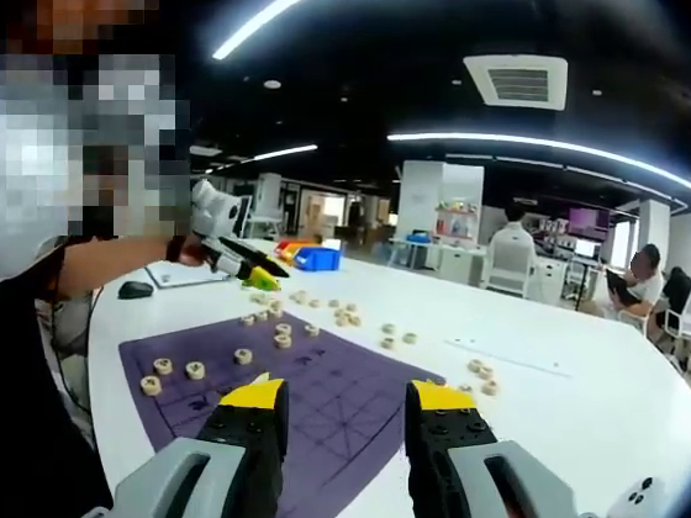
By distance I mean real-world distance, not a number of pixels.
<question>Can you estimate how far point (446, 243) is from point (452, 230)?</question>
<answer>299 millimetres</answer>
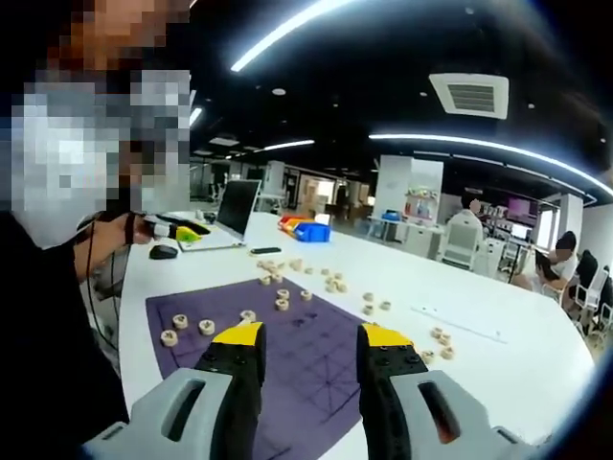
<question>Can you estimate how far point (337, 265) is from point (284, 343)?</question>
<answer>431 millimetres</answer>
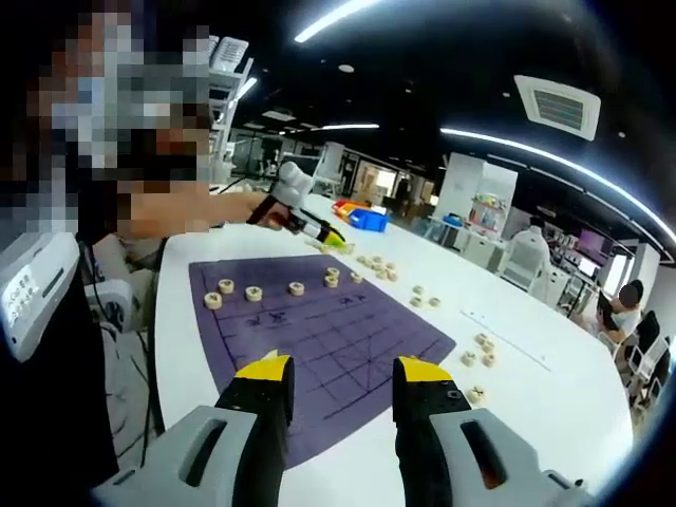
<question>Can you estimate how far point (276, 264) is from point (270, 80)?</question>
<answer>4280 millimetres</answer>
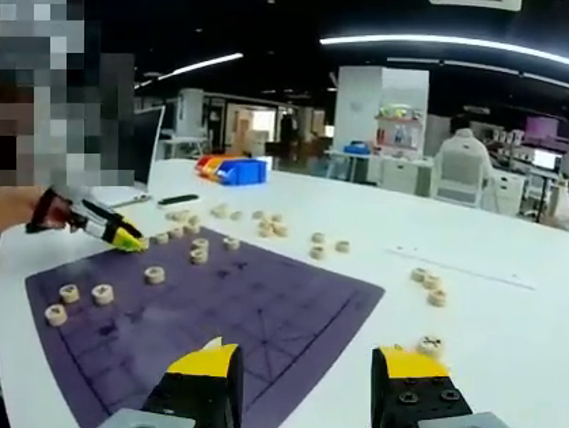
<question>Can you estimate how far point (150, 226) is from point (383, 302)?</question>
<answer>463 millimetres</answer>
